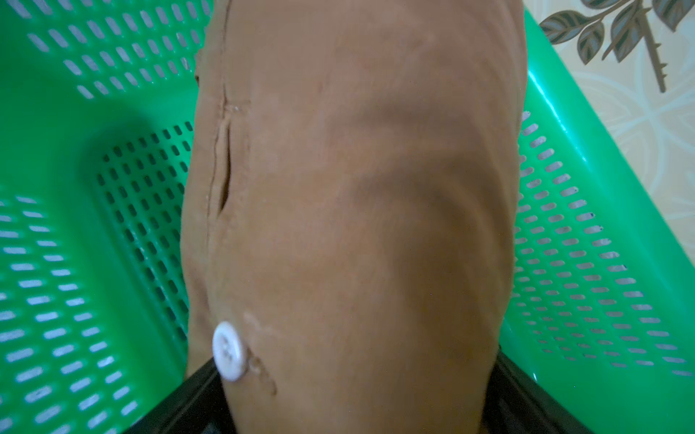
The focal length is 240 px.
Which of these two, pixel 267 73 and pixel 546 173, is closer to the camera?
pixel 267 73

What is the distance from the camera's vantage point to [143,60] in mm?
152

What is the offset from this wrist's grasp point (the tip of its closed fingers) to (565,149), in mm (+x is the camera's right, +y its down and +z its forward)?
(124, -88, 48)

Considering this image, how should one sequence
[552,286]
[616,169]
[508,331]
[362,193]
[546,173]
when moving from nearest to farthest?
[362,193]
[616,169]
[546,173]
[552,286]
[508,331]

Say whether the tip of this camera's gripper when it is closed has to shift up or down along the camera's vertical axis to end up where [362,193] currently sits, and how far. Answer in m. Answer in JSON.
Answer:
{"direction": "up", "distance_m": 0.056}

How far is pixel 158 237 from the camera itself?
15.3 cm

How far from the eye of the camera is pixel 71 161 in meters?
0.144

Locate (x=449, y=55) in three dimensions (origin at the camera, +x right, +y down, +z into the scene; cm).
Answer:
(2.4, -3.8, 6.0)

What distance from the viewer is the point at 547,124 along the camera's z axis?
145 mm

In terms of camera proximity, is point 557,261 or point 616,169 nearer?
point 616,169

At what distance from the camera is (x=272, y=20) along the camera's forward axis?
64mm

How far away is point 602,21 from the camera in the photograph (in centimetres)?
23.5

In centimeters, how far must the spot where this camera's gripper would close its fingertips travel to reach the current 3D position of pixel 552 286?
17.4

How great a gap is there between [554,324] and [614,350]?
0.111 feet

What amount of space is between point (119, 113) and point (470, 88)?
0.204m

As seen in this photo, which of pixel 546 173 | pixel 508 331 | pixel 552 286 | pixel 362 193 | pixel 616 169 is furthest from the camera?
pixel 508 331

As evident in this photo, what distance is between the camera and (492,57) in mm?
69

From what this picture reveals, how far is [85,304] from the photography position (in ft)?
0.417

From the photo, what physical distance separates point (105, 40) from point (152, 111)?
0.124 ft

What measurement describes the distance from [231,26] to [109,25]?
0.125 metres

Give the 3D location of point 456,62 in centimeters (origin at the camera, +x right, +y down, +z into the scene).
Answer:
(2.6, -3.7, 6.1)

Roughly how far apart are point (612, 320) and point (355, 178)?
214mm

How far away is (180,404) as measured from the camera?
6.8 cm

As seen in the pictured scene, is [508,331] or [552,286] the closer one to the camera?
[552,286]

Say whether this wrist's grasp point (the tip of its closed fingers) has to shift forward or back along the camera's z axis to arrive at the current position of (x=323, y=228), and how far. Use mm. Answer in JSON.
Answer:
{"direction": "back", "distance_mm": 39}

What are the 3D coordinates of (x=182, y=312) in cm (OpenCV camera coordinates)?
(-10.5, 5.4, 15.0)

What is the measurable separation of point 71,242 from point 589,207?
295 mm
